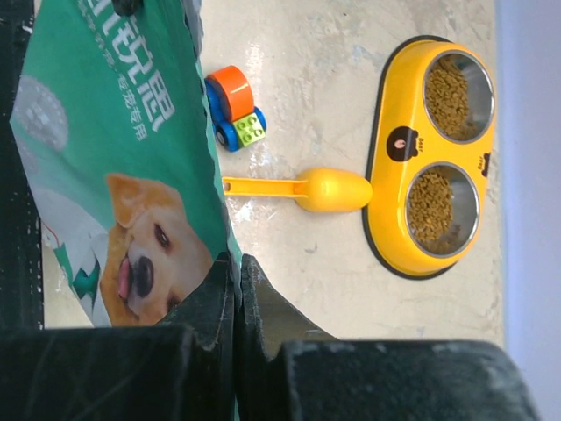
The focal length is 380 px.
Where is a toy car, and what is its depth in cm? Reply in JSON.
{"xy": [240, 124], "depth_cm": 45.4}
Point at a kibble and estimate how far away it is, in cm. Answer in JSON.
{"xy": [446, 87], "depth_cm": 58.1}
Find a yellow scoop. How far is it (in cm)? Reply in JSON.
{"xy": [328, 190], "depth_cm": 49.1}
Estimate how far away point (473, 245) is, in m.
0.63
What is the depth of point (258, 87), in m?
0.50
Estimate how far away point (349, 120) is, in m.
0.55
